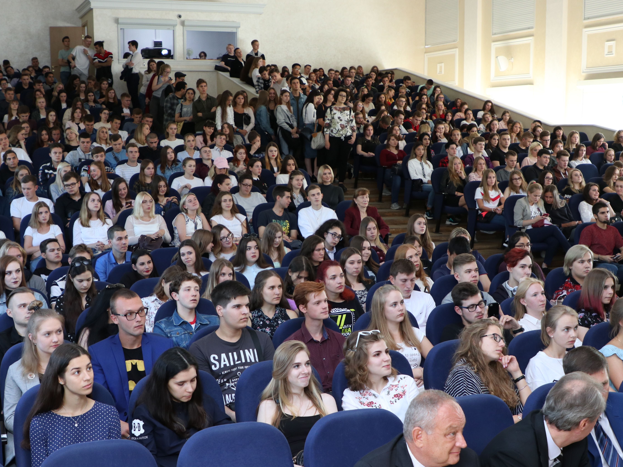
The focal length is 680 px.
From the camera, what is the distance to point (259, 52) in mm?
15134

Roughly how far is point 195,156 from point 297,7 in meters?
8.61

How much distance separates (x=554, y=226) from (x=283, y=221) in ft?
9.24

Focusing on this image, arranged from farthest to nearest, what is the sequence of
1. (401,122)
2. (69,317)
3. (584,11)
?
1. (584,11)
2. (401,122)
3. (69,317)

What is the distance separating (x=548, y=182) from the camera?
7973mm

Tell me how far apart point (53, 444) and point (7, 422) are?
0.59 m

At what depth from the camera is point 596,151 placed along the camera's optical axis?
9.91m

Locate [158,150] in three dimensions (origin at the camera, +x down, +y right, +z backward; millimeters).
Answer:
(-1049, -1937, -8614)

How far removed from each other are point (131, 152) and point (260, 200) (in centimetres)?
166

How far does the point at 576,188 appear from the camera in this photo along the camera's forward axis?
26.4 feet

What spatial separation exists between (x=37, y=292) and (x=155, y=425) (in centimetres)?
188

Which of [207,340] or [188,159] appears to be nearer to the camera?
[207,340]

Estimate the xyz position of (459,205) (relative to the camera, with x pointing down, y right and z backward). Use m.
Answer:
(-0.33, 1.74, -8.06)

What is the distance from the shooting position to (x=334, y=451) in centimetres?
244

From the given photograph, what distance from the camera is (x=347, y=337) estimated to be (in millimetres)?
3386

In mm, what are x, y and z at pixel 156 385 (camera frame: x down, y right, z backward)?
(602, -612, -2688)

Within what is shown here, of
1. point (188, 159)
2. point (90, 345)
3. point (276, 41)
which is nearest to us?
point (90, 345)

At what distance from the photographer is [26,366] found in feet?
10.1

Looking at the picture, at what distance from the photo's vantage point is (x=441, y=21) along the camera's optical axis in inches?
629

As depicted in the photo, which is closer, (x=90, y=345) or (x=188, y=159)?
(x=90, y=345)

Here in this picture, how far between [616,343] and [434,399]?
69.7 inches

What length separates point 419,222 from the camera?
238 inches
